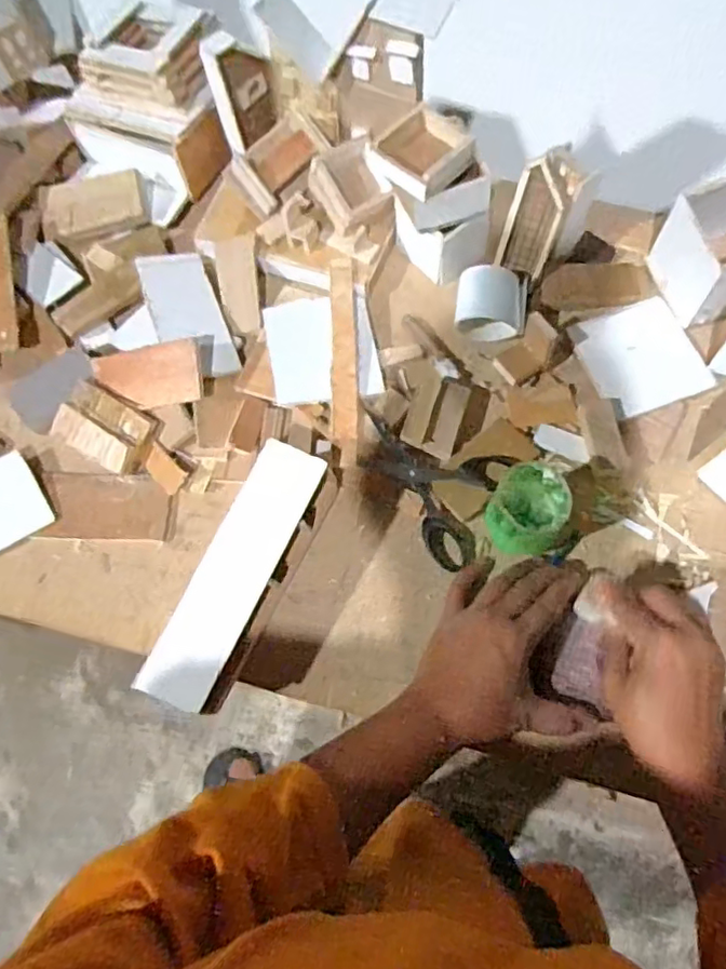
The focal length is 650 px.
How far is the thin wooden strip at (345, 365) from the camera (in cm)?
56.1
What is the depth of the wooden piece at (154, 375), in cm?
53.3
